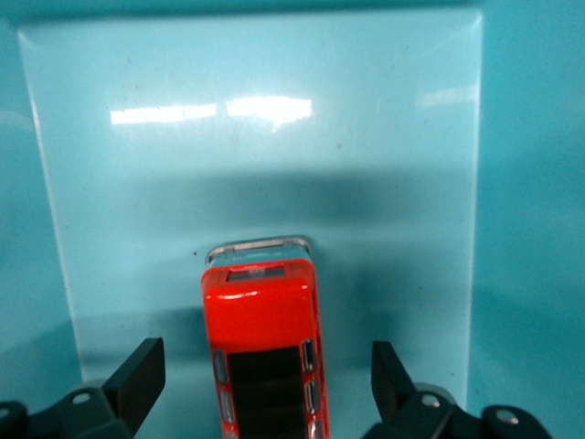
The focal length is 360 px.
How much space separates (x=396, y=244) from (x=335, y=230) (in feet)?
0.110

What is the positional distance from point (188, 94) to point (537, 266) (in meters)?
0.173

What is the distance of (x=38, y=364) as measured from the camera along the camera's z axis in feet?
0.532

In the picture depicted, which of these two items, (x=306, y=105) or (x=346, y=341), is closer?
(x=306, y=105)

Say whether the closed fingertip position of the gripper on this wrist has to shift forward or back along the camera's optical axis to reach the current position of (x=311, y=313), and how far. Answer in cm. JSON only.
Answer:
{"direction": "back", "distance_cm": 2.5}

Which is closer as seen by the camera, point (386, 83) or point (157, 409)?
point (386, 83)

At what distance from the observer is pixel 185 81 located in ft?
0.542

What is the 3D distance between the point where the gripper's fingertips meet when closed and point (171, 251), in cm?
7.0

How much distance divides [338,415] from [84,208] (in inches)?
7.07

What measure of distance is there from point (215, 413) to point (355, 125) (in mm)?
176

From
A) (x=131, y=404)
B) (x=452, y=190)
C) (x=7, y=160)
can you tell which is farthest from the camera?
(x=452, y=190)

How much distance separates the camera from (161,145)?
17.0 cm

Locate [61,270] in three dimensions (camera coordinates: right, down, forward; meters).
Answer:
(-0.119, 0.025, 0.179)

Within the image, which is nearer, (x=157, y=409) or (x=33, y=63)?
(x=33, y=63)

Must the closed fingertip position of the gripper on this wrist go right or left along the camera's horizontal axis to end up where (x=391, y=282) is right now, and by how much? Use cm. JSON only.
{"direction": "right", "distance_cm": 6.3}

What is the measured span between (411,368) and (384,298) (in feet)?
0.155

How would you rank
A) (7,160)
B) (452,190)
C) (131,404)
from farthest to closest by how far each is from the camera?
(452,190), (7,160), (131,404)

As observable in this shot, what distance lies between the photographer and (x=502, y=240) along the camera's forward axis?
0.170m

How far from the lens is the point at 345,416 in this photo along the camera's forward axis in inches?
8.12

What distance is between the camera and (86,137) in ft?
0.549

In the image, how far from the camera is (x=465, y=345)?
203mm

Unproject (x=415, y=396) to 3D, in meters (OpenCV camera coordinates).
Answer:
(0.037, 0.054, 0.107)

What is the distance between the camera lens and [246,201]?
178 millimetres

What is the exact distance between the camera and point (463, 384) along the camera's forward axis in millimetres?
207

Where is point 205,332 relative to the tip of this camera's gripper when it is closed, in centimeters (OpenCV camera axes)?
(-3.7, 0.0, 2.6)

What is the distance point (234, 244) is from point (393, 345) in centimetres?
10.6

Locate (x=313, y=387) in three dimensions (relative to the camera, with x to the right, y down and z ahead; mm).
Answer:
(8, 68, 144)
